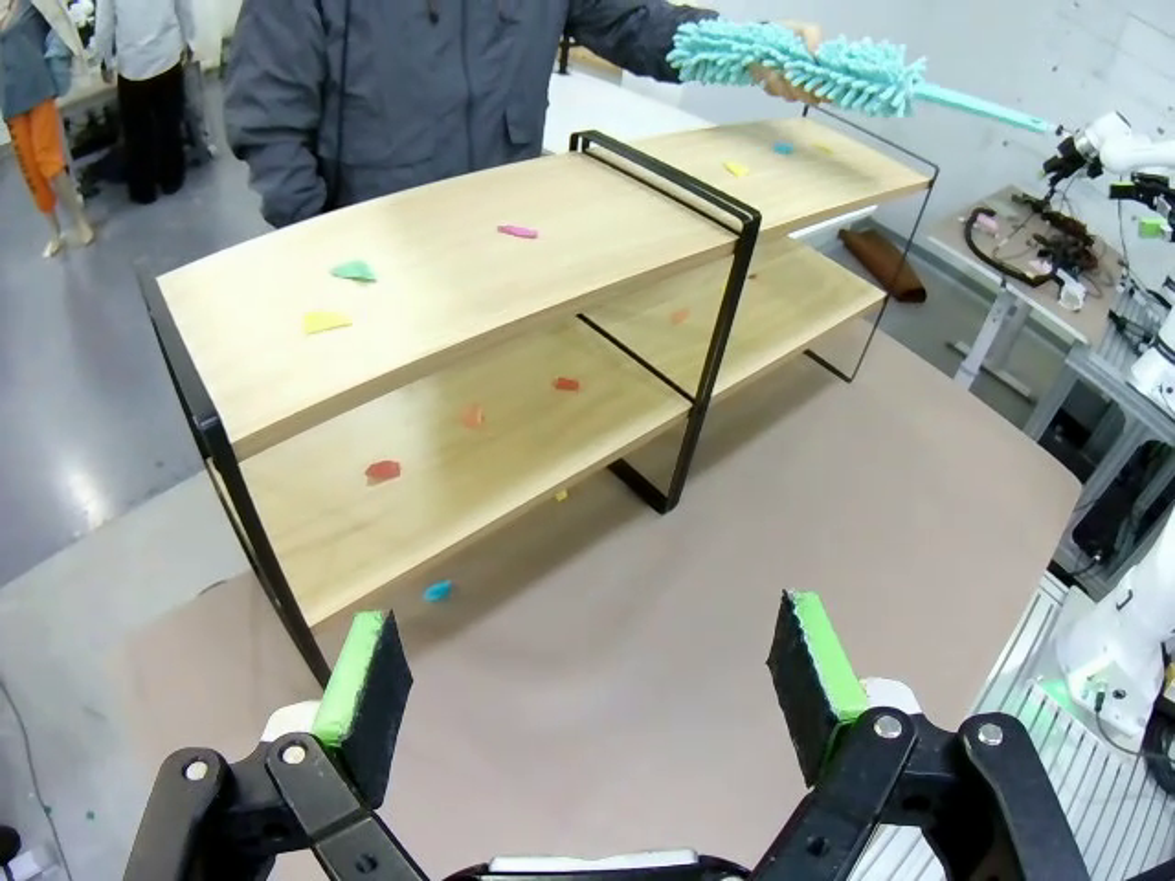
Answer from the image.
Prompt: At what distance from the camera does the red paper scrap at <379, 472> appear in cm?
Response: 52.4

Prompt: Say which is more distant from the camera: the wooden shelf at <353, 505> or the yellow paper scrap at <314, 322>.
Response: wooden shelf

